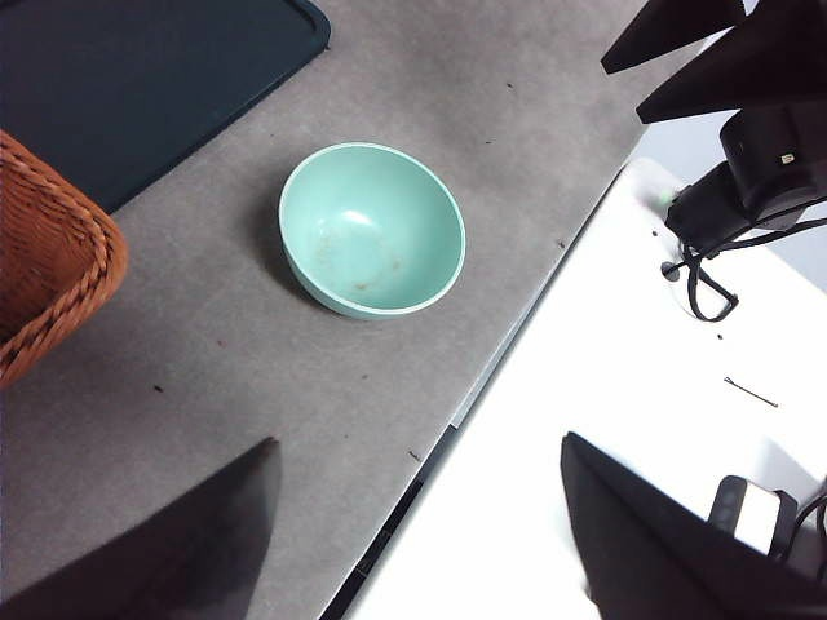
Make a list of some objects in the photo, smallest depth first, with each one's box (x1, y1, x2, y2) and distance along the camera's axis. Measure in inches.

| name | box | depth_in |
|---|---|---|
| brown wicker basket | [0, 130, 128, 389] | 12.3 |
| dark rectangular tray | [0, 0, 330, 212] | 15.5 |
| mint green bowl | [279, 143, 465, 319] | 16.6 |

